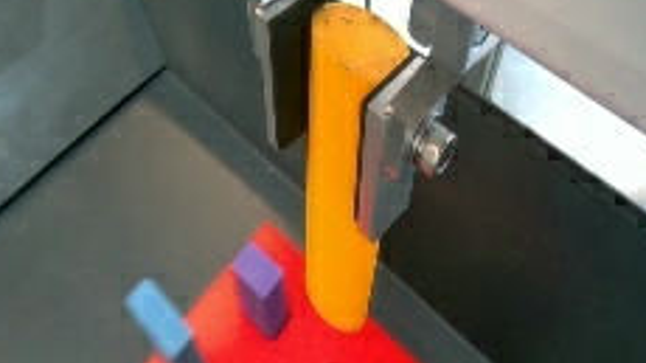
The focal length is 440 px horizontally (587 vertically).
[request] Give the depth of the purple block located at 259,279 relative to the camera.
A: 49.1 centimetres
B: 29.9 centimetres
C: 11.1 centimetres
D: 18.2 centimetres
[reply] B
